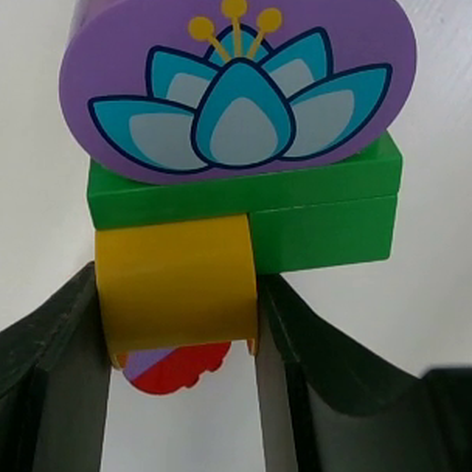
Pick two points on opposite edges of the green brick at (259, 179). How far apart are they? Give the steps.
Physical span ≈ 6.3 cm
Edges: (87, 196), (401, 166)
Span in the image = √((401 − 87)² + (196 − 166)²) = 315 px
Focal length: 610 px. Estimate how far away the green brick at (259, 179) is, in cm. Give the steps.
Distance = focal length × physical span ÷ span in the image = 610 × 6.3 ÷ 315 = 12.2 cm
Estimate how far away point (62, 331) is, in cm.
9.8
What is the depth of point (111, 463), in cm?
36.8
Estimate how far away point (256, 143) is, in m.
0.116
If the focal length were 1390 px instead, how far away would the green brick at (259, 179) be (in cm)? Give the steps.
Distance = focal length × physical span ÷ span in the image = 1390 × 6.3 ÷ 315 = 27.8 cm
